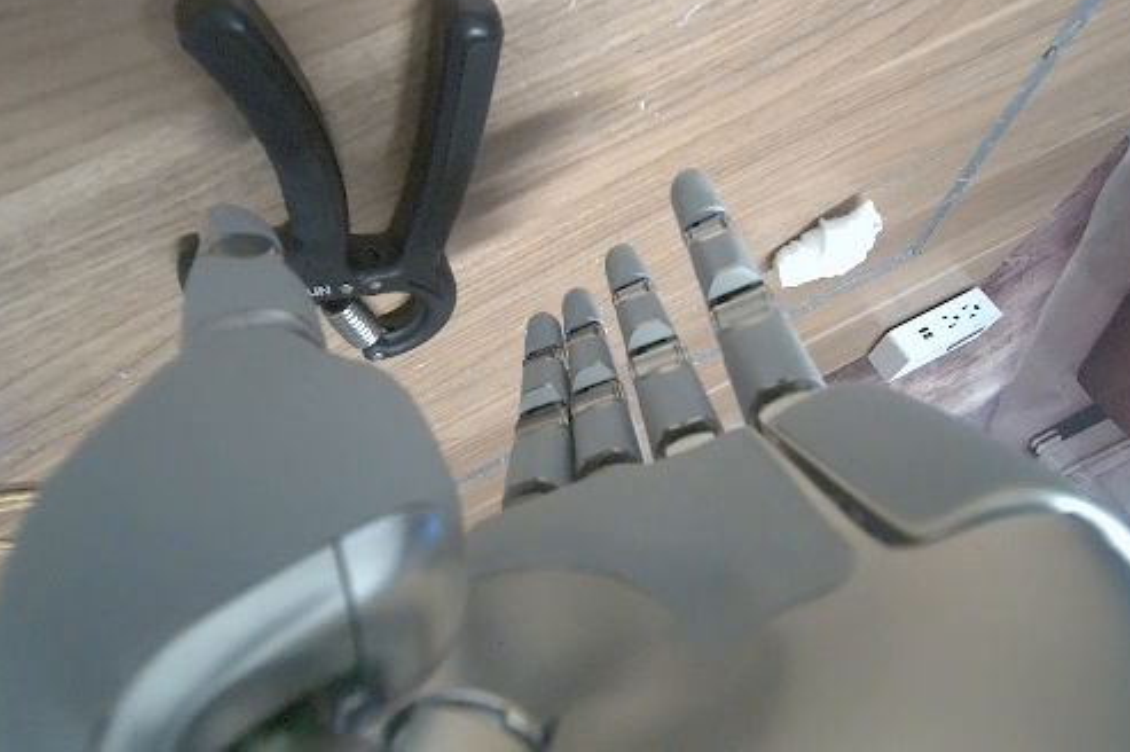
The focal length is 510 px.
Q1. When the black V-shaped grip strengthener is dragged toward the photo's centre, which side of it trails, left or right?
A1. Left

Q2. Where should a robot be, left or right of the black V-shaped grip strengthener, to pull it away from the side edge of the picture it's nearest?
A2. Right

